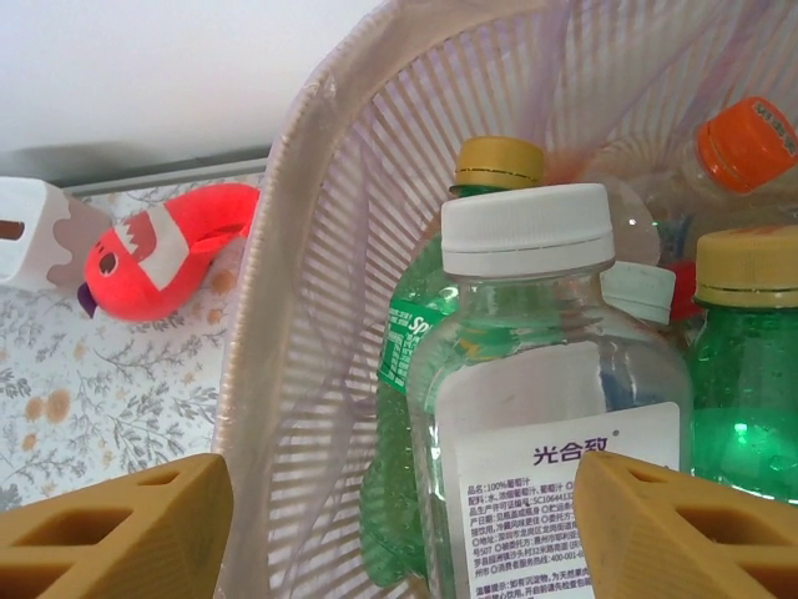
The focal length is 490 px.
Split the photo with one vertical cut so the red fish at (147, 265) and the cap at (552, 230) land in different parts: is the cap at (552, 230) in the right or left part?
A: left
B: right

B

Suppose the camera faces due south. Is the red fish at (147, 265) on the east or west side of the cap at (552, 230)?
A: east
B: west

A

